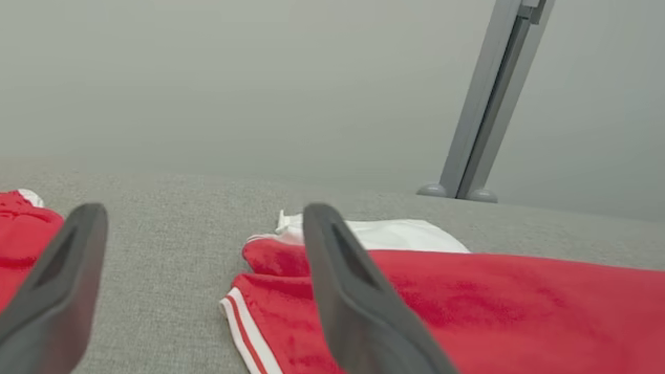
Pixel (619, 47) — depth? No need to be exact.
70 cm
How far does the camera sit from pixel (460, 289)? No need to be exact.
29 cm
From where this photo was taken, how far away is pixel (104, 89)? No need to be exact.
65 cm
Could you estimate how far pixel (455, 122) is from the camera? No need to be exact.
73 cm
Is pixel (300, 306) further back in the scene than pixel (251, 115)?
No
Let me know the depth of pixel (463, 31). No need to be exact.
67 cm
